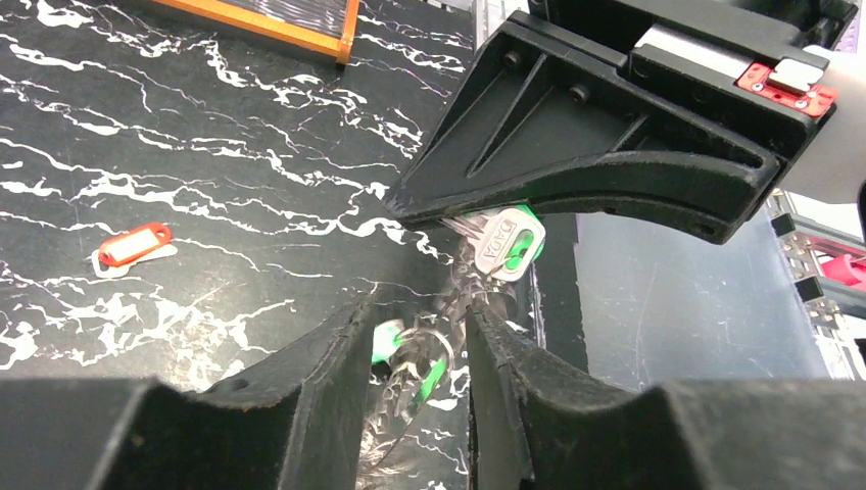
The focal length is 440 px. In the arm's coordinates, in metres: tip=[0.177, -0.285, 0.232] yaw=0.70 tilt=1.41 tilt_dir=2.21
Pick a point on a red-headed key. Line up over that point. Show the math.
Red-headed key: pixel (133, 245)
Where the gripper would land: (317, 409)
Gap right in the image: about -0.150 m
Gap up in the image: about 0.104 m
Image right, in the arm's axes = (cos(yaw), sin(yaw)) = (cos(0.70), sin(0.70)) = (0.765, 0.644)
Image up, in the arm's axes = (-sin(yaw), cos(yaw)) = (-0.644, 0.765)
Move = gap right * image right + gap up * image up = -0.150 * (0.765, 0.644) + 0.104 * (-0.644, 0.765) = (-0.182, -0.017) m
Goal = tip + move = (0.177, -0.285) + (-0.182, -0.017) = (-0.005, -0.302) m
Distance to move = sqrt((-0.182)^2 + (-0.017)^2) = 0.183 m
Already lined up (within 0.02 m)? 0.183 >= 0.02, so no
